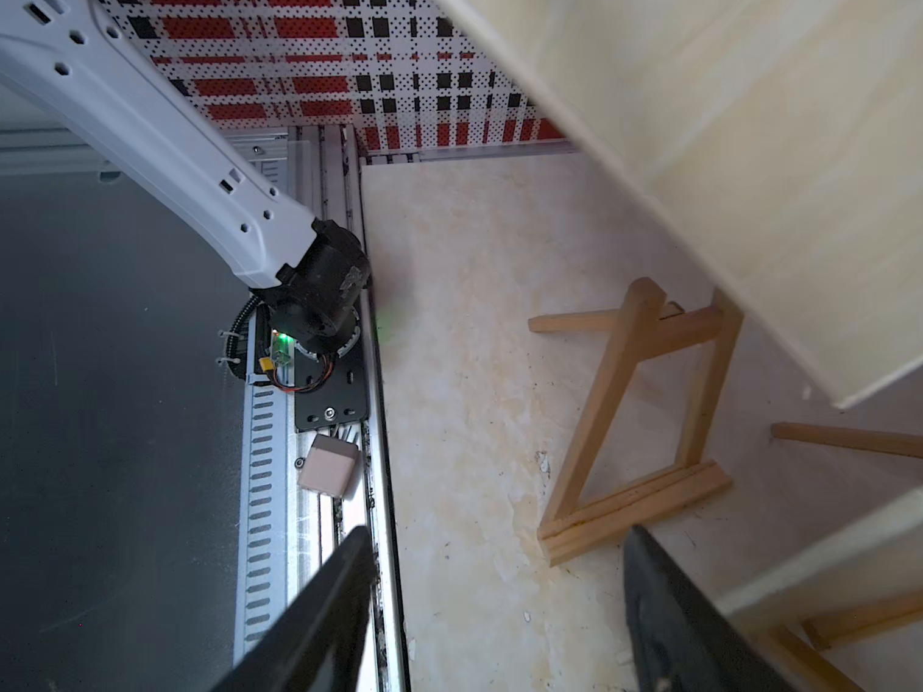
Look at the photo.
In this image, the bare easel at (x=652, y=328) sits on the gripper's right.
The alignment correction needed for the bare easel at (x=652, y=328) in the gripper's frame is 3.8 inches right and 1.1 inches down.
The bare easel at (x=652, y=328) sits 9.9 inches from the camera.
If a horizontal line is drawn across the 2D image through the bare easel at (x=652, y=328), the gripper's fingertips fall below it.
